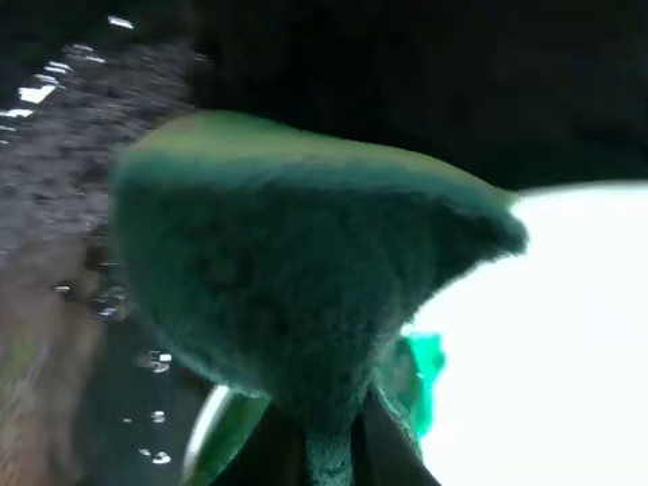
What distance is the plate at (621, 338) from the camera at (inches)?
4.7
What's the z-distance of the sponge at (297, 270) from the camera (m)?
0.079
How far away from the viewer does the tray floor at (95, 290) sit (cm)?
10.4
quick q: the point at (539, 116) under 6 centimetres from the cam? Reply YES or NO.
NO.
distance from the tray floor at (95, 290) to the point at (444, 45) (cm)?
9.4
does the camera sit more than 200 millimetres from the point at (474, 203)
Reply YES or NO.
NO.
